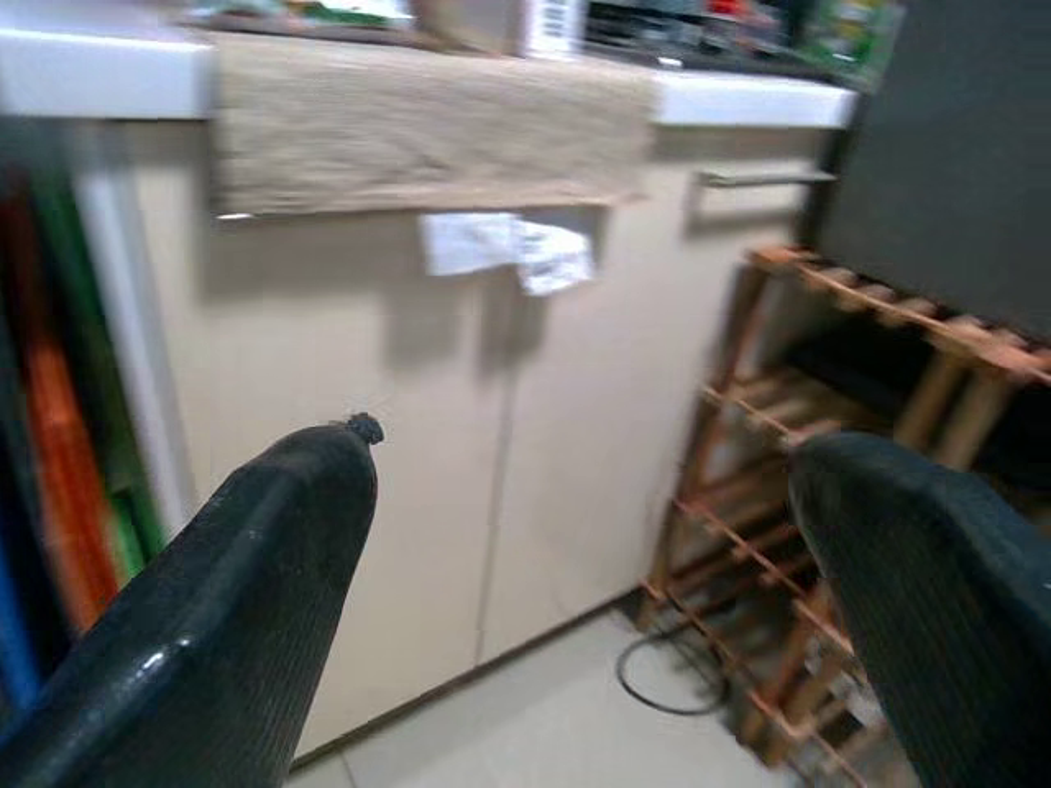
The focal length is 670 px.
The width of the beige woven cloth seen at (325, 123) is 9.5 centimeters.
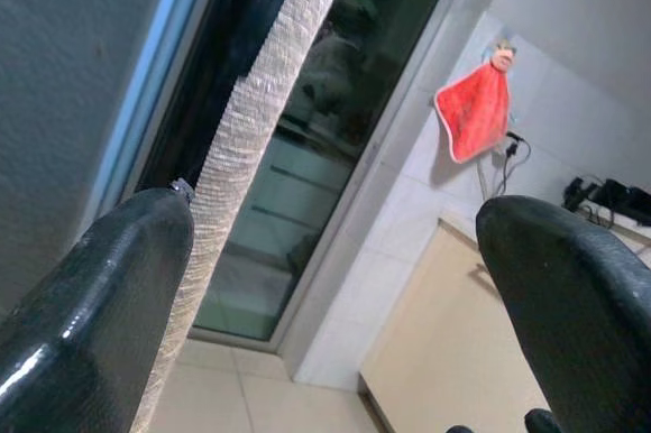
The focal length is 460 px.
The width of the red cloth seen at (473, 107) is 17.1 centimeters.
